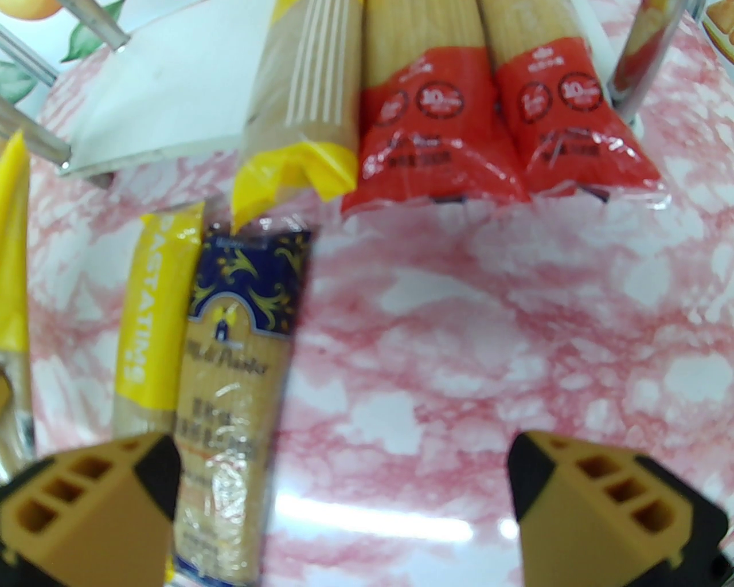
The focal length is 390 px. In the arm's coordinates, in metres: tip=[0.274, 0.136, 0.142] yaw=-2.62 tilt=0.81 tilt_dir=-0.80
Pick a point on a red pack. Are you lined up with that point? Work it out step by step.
Red pack: at (437, 139)
Spot straight below the gripper: (407, 424)
Error right in the picture ≈ 0.030 m
Error up in the picture ≈ 0.116 m
Picture right, in the arm's axes = (cos(yaw), sin(yaw)) = (cos(-2.62), sin(-2.62)) = (-0.867, -0.498)
Picture up, in the arm's axes = (-sin(yaw), cos(yaw)) = (0.498, -0.867)
Move = error right × picture right + error up × picture up = 0.030 × (-0.867, -0.498) + 0.116 × (0.498, -0.867) = (0.032, -0.116) m
Target = tip + move = (0.274, 0.136) + (0.032, -0.116) = (0.306, 0.020) m
Distance to move = √(0.032² + (-0.116)²) = 0.120 m
Lined up (within 0.02 m)? 0.120 ≥ 0.02, so no
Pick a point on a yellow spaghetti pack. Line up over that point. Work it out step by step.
Yellow spaghetti pack: at (301, 127)
Spot straight below the gripper: (407, 424)
Error right in the picture ≈ -0.026 m
Error up in the picture ≈ 0.127 m
Picture right, in the arm's axes = (cos(yaw), sin(yaw)) = (cos(-2.62), sin(-2.62)) = (-0.867, -0.498)
Picture up, in the arm's axes = (-sin(yaw), cos(yaw)) = (0.498, -0.867)
Move = error right × picture right + error up × picture up = -0.026 × (-0.867, -0.498) + 0.127 × (0.498, -0.867) = (0.086, -0.097) m
Target = tip + move = (0.274, 0.136) + (0.086, -0.097) = (0.360, 0.039) m
Distance to move = √(0.086² + (-0.097)²) = 0.130 m
Lined up already (within 0.02 m)? 0.130 ≥ 0.02, so no
